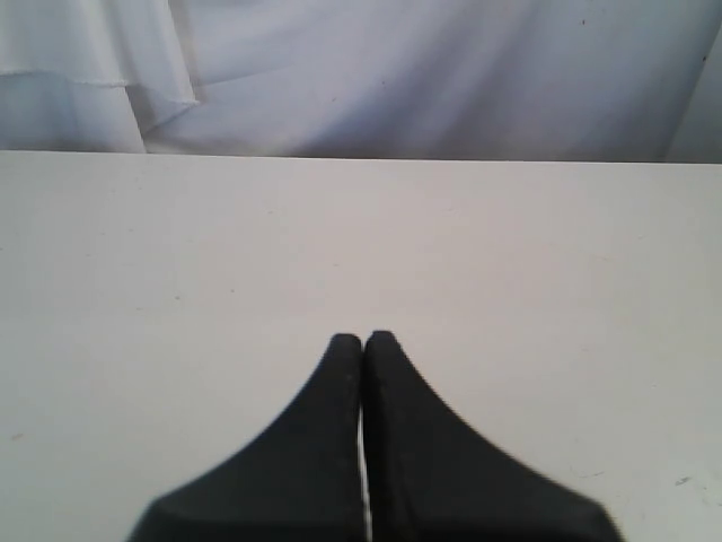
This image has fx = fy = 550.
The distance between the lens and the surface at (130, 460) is 31.9 centimeters.
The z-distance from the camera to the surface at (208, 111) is 83.4 centimeters.
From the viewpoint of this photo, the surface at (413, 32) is 74.9 centimeters away.
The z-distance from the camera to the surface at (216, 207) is 58.1 centimeters.
